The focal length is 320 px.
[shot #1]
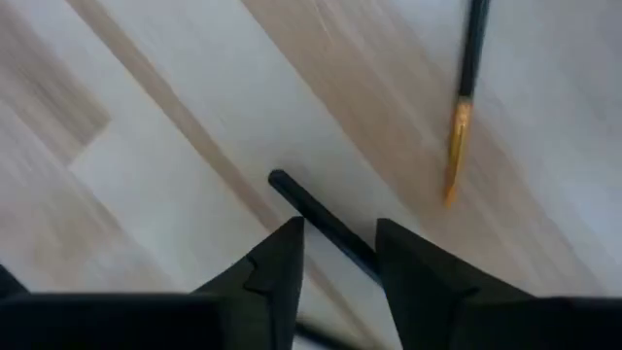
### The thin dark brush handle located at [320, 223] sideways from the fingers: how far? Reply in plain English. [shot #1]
Maybe 0.3 in left.

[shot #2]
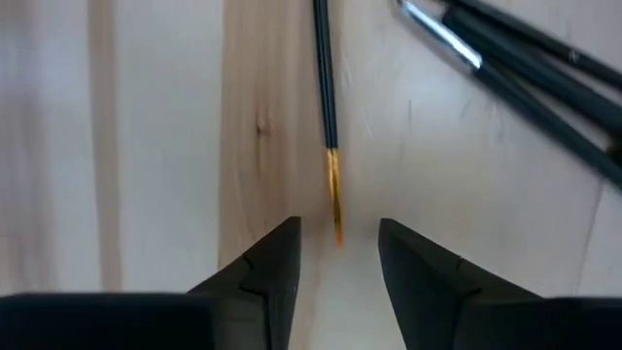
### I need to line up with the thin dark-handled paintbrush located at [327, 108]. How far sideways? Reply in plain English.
I'd say 0.2 in left.

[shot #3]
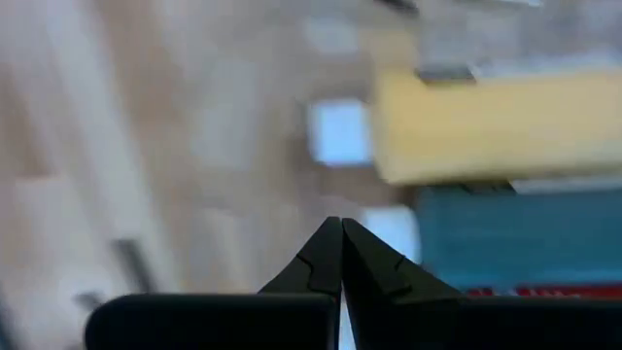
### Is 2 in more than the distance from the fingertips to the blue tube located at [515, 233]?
No.

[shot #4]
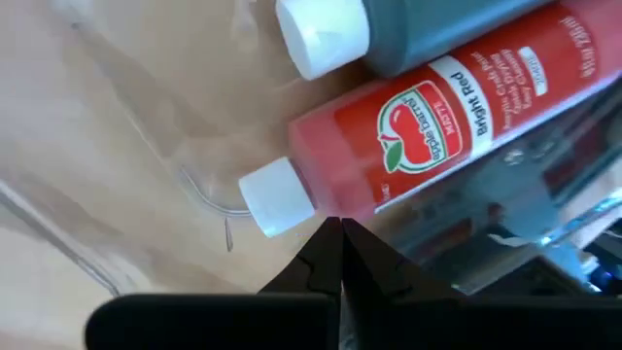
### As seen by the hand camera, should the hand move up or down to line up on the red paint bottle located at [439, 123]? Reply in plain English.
Shift up.

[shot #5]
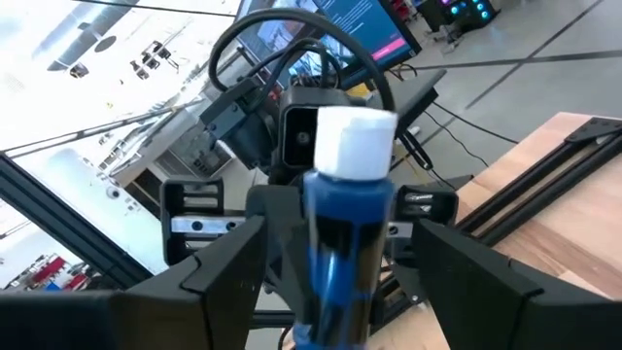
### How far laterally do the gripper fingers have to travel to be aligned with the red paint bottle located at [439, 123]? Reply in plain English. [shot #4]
I'd say 1.4 in right.

